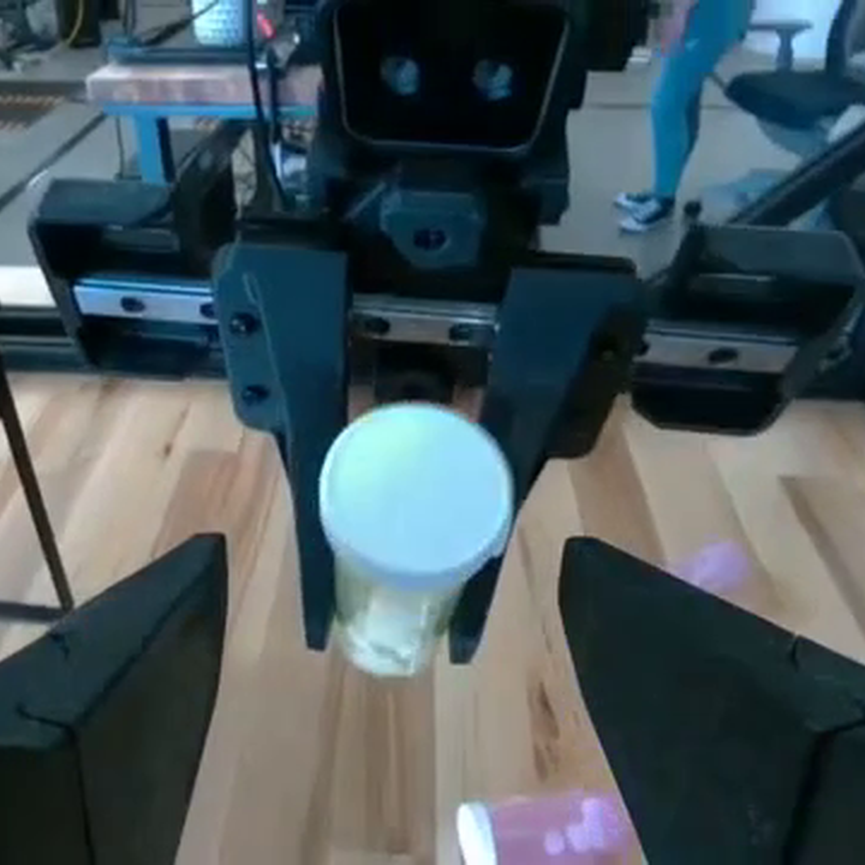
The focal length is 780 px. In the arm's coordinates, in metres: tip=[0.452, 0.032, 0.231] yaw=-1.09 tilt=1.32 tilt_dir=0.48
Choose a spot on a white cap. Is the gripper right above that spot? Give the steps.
White cap: pixel (416, 491)
Where the gripper would land: (411, 574)
Gap right in the picture ≈ 0.001 m
Gap up in the picture ≈ 0.005 m
Picture right, in the arm's axes = (cos(yaw), sin(yaw)) = (cos(-1.09), sin(-1.09)) = (0.462, -0.887)
Picture up, in the arm's axes = (-sin(yaw), cos(yaw)) = (0.887, 0.462)
Move = gap right × picture right + gap up × picture up = 0.001 × (0.462, -0.887) + 0.005 × (0.887, 0.462) = (0.005, 0.001) m
Goal = tip + move = (0.452, 0.032) + (0.005, 0.001) = (0.457, 0.033) m
Length of the move = √(0.005² + 0.001²) = 0.005 m
Lined up (within 0.02 m)? 0.005 < 0.02, so yes
